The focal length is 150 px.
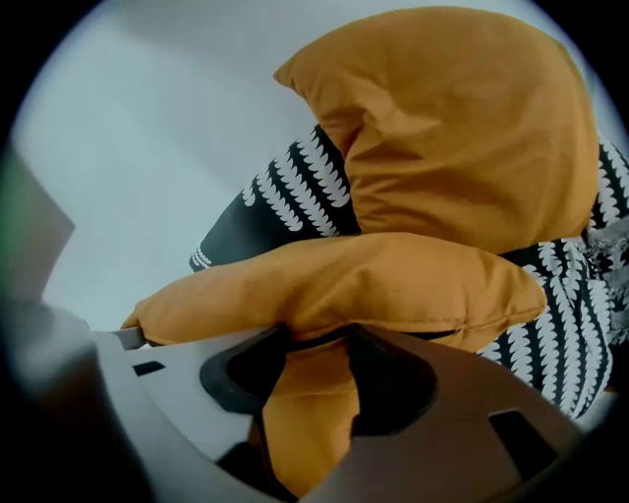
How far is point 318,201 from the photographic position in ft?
1.040

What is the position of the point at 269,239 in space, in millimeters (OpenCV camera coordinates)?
(-137, -34, 429)

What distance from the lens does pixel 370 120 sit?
108 millimetres

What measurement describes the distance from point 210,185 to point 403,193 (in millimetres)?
486

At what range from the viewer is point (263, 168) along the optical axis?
0.331 m

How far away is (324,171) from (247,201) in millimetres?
220

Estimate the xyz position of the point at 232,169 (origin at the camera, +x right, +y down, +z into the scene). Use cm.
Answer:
(-22.1, -21.6, 33.5)

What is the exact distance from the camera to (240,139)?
270mm

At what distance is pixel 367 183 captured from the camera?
0.151 metres

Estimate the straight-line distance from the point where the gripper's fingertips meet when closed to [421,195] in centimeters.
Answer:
16.3

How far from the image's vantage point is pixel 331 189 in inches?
11.46

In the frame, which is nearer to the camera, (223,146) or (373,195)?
(373,195)

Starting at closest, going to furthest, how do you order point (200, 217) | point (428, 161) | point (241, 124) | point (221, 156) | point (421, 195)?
1. point (428, 161)
2. point (421, 195)
3. point (241, 124)
4. point (221, 156)
5. point (200, 217)

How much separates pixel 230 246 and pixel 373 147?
534 mm

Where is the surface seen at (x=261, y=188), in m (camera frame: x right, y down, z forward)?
(-0.128, -0.149, 0.327)

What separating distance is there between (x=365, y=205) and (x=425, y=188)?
0.229 feet

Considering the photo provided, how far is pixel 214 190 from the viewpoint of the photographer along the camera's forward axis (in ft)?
1.264

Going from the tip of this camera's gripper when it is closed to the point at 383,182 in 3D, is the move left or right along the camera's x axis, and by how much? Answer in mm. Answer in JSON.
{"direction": "right", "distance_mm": 79}

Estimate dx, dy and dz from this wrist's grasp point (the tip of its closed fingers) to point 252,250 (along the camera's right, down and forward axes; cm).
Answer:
(-20.8, -5.5, 37.3)

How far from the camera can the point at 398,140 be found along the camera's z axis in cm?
10.8

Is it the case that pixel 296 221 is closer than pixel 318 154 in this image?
No

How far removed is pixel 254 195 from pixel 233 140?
14.0cm

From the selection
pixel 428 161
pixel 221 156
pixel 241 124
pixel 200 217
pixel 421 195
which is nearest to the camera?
pixel 428 161

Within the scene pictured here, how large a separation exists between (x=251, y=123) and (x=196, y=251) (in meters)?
0.677

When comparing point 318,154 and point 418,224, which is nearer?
point 418,224

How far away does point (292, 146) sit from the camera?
0.892 ft
